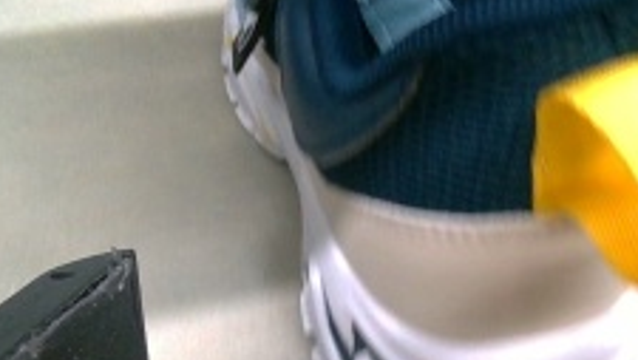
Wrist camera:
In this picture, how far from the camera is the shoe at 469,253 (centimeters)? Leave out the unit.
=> 9.9
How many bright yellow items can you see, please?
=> There is one bright yellow item in view.
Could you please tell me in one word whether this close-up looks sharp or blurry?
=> Blurry
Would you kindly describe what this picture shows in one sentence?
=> It is a close-up of part of a dark blue-green and beige shoe with a white sole, resting on a pale surface, with a black gripper tip at the lower left.
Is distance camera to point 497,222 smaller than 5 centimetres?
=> No.
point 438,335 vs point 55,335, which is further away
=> point 438,335
